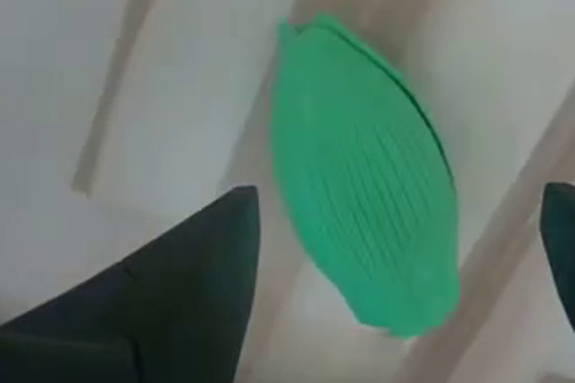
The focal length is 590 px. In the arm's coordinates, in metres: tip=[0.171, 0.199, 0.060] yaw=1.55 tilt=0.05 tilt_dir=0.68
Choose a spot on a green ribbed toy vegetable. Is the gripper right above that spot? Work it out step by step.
Green ribbed toy vegetable: pixel (358, 155)
Going straight down, the gripper lands at: (382, 109)
Gap right in the picture: about -0.007 m
Gap up in the picture: about -0.010 m
Picture right, in the arm's axes = (cos(yaw), sin(yaw)) = (cos(1.55), sin(1.55)) = (0.021, 1.000)
Picture up, in the arm's axes = (-sin(yaw), cos(yaw)) = (-1.000, 0.021)
Move = gap right * picture right + gap up * picture up = -0.007 * (0.021, 1.000) + (-0.010) * (-1.000, 0.021) = (0.010, -0.007) m
New position = tip + move = (0.171, 0.199) + (0.010, -0.007) = (0.181, 0.192) m
Distance to move = sqrt(0.010^2 + (-0.007)^2) = 0.012 m
Lined up (within 0.02 m)? 0.012 < 0.02, so yes
